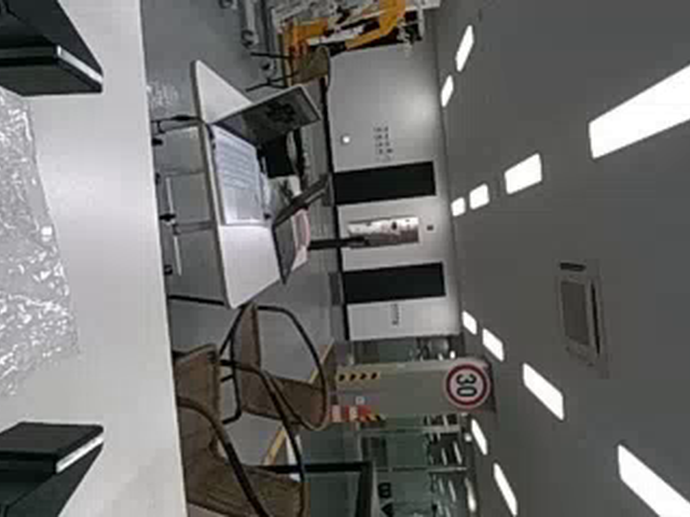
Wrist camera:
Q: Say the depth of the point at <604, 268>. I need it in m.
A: 3.494 meters
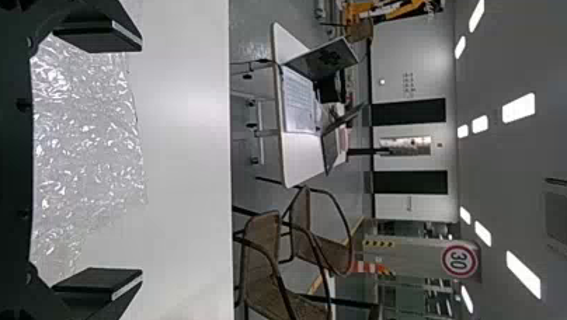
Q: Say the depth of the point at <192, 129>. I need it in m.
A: 0.467 meters
